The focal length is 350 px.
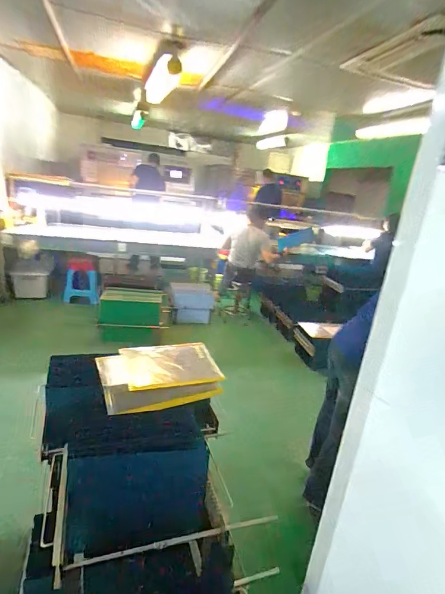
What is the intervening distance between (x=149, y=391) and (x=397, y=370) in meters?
0.898

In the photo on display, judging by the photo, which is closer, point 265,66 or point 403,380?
point 403,380

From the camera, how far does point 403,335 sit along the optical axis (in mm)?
792

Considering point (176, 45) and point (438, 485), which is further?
point (176, 45)

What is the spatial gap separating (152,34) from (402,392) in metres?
2.124

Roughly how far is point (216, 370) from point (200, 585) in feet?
2.398

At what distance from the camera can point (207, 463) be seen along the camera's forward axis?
114.6cm

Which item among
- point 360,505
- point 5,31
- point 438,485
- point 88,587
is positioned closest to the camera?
point 438,485

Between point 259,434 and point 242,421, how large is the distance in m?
0.168

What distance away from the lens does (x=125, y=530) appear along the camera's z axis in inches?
41.43

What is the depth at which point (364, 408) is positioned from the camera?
2.790 ft

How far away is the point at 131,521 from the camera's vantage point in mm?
1068

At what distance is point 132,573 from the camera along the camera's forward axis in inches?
40.93

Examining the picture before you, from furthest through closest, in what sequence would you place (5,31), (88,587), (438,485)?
(5,31), (88,587), (438,485)

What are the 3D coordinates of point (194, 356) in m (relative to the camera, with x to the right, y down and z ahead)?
(-0.132, 0.279, 1.630)

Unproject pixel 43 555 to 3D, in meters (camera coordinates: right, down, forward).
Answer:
(-0.555, 0.803, 1.086)

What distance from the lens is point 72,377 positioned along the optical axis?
142.2 cm

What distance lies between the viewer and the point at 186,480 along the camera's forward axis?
1129mm

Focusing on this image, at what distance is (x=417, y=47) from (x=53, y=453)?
2.309m

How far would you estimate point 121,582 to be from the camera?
1.024 meters

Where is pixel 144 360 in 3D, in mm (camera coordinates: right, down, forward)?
(-338, 276, 1524)

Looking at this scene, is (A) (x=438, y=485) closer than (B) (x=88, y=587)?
Yes
